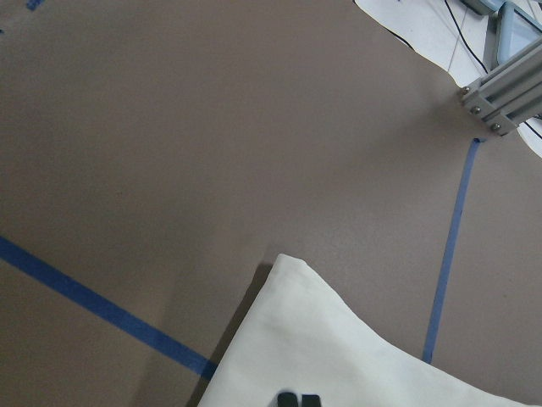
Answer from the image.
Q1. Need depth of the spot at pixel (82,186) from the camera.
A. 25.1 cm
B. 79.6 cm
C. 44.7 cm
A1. A

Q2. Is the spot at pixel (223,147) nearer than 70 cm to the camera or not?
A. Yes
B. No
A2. A

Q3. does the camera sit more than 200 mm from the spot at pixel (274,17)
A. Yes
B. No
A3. A

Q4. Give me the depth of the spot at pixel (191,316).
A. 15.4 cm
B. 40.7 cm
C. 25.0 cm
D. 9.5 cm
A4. C

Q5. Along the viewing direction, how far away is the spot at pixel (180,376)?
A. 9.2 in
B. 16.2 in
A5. A

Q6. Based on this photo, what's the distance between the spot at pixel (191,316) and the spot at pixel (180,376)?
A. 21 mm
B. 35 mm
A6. B

